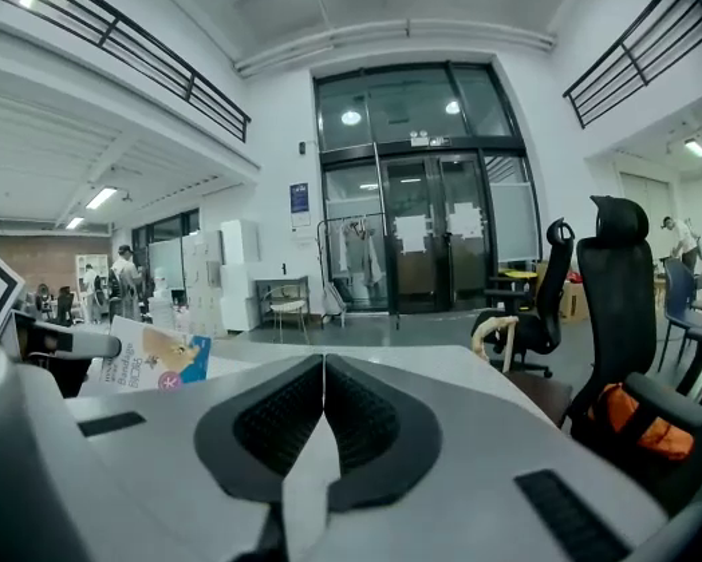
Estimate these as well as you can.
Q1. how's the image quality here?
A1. it's a bit soft and grainy with a cool tint and strong wide-angle distortion.

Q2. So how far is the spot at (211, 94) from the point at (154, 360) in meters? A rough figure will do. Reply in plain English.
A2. 3.6 m or so.

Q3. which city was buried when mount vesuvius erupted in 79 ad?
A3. pompeii was buried, along with nearby towns like herculaneum.

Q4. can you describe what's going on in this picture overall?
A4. it's a tall, open workspace with white walls, black-railed balconies and big glass doors at the back. a gripper with dark fingertips is in the foreground over a pale table, with black office chairs on the right. a few people are busy in the background on both sides.

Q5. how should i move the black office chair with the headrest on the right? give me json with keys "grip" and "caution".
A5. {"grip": "hold the backrest or an armrest and push it gently", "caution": "watch the orange item on the seat so it doesn't fall off"}

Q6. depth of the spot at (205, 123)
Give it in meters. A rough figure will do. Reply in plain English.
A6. Roughly 1.5 m from the viewpoint.

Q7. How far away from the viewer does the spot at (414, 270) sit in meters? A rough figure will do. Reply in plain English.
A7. 2.9 m, roughly.

